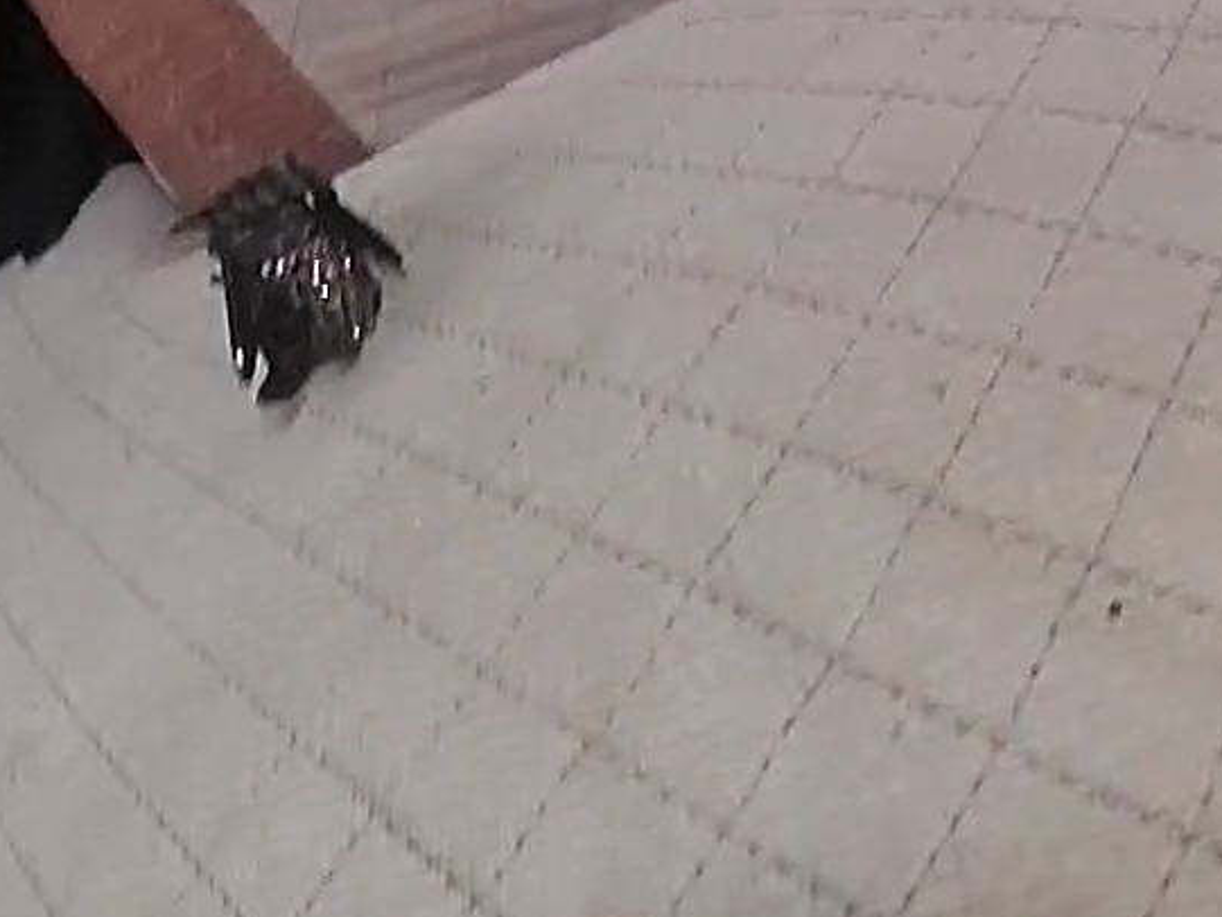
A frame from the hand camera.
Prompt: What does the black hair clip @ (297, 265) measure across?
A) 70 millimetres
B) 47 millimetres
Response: B)

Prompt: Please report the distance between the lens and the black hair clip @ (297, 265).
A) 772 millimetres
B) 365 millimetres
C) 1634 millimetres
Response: B)

